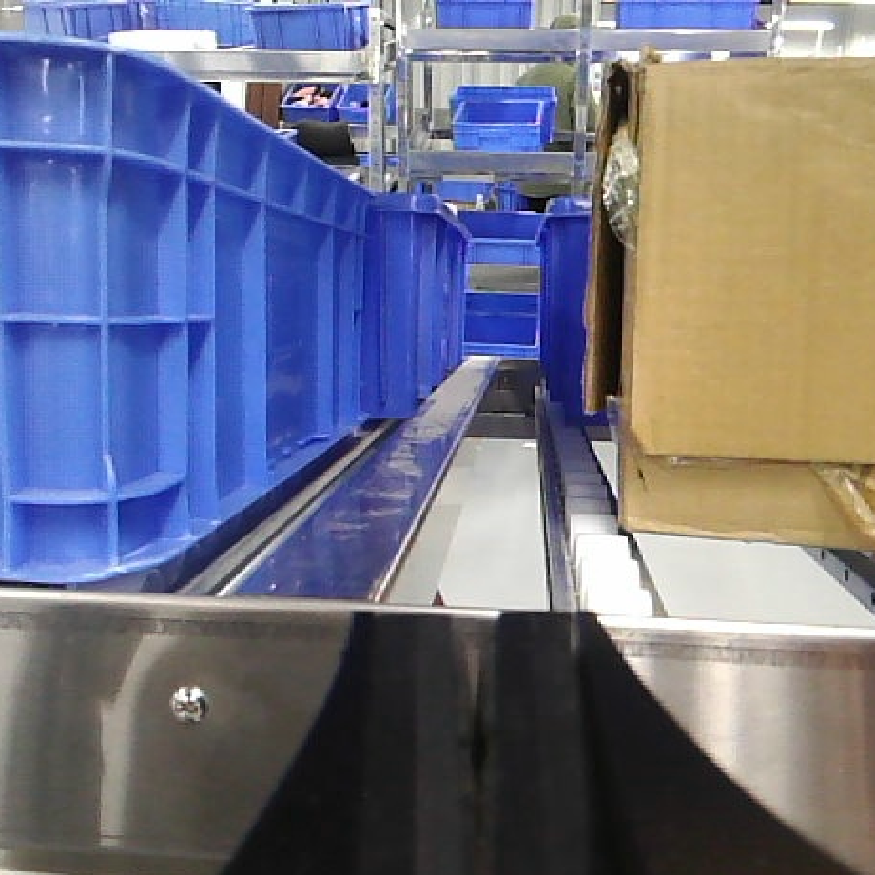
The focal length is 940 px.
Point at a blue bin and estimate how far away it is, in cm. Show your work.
Location: (86, 394)
Endpoints: (118, 50), (118, 575)
Span in pixels = 575 - 50 = 525 px
Physical span ≈ 15.5 cm
Distance = focal length × physical span / span in pixels = 940 × 15.5 / 525 = 27.8 cm
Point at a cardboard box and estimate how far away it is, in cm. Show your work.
Location: (836, 331)
Endpoints: (834, 59), (834, 544)
Span in pixels = 544 - 59 = 485 px
Physical span ≈ 18.8 cm
Distance = focal length × physical span / span in pixels = 940 × 18.8 / 485 = 36.4 cm
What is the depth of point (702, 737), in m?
0.23
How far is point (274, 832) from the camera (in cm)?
7.5
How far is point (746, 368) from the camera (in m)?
0.37
